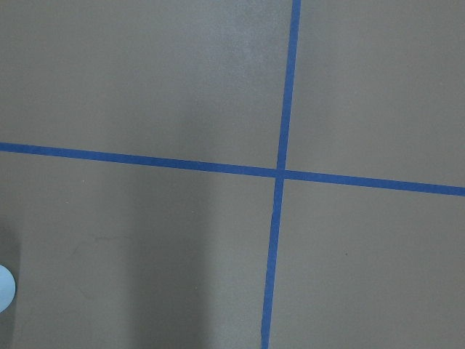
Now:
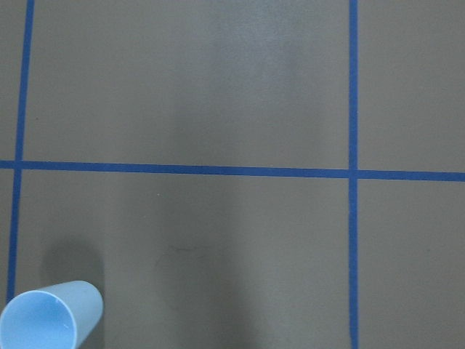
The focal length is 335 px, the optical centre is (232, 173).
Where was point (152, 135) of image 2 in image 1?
[82, 119]
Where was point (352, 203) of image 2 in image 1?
[277, 203]
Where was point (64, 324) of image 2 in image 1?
out of view
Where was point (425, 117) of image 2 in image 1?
[355, 123]
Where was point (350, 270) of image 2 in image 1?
[269, 269]
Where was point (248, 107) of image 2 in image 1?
[182, 98]
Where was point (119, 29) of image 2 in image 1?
[58, 8]
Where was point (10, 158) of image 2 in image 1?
out of view
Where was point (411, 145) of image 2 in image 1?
[339, 150]
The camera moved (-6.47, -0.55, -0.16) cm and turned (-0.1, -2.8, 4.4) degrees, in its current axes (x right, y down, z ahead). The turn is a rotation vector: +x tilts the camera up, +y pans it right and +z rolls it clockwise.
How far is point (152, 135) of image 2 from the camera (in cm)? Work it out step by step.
In image 1: (82, 119)
Lens distortion: small
Corrected for the turn = (82, 119) rotated by (0.1, 2.8, -4.4) degrees = (98, 130)
Parallax in x = 98 - 152 = -54 px
Pixels from centre = 98 - 232 = -134 px
Depth = (focal length · move right - pixels from centre · move ahead) / parallax = (335 · (-6.47) - (-134) · (-0.16)) / (-54) = (-2167.45 - 21.44) / (-54) = -2188.89 / (-54) = 40.5 cm
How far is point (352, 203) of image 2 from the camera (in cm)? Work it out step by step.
In image 1: (277, 203)
Lens distortion: small
Corrected for the turn = (277, 203) rotated by (0.1, 2.8, -4.4) degrees = (296, 198)
Parallax in x = 296 - 352 = -56 px
Pixels from centre = 296 - 232 = 64 px
Depth = (focal length · move right - pixels from centre · move ahead) / parallax = (335 · (-6.47) - 64 · (-0.16)) / (-56) = (-2167.45 - (-10.24)) / (-56) = -2157.21 / (-56) = 38.5 cm
